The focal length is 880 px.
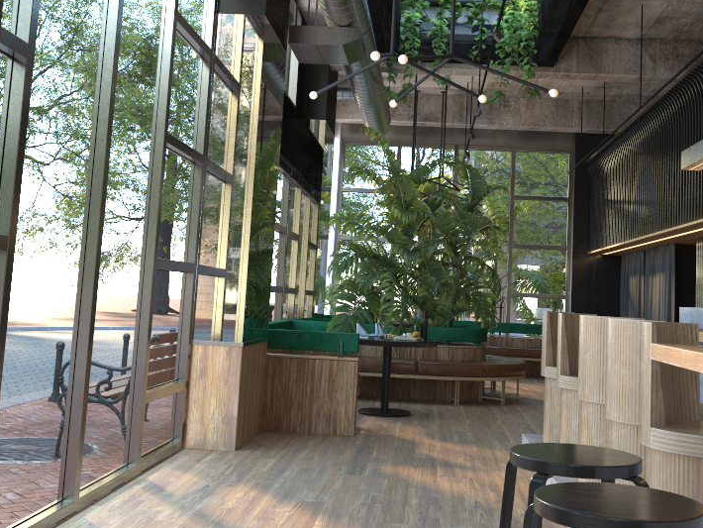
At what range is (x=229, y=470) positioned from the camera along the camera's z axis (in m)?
5.89

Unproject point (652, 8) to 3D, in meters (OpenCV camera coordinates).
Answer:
(3.28, -2.79, 9.28)

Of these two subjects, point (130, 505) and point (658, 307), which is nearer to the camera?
point (130, 505)

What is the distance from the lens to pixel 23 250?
3974 millimetres

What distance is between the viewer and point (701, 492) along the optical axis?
128 inches

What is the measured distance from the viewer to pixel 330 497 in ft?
17.1

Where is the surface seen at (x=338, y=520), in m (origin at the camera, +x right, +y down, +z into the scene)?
(-0.06, 1.33, 4.70)

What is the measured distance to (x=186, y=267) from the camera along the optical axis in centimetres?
638

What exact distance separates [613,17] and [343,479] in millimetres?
6472

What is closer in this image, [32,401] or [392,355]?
[32,401]

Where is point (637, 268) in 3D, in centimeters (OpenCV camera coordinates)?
(422, 8, 1283)

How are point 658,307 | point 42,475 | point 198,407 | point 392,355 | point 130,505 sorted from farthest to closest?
1. point 658,307
2. point 392,355
3. point 198,407
4. point 130,505
5. point 42,475

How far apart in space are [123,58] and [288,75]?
5.16 m

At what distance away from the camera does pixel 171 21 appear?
5.69 m

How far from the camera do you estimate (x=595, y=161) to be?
1361cm

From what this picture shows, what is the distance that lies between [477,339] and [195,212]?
4905 mm

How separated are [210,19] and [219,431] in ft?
10.1

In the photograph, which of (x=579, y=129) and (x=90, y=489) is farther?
(x=579, y=129)

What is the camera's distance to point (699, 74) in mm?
8296

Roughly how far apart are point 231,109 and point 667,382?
162 inches

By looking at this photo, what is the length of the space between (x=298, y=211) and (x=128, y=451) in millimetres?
5418

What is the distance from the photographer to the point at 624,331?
162 inches

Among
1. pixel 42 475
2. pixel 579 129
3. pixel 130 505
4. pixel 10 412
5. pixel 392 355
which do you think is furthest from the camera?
pixel 579 129
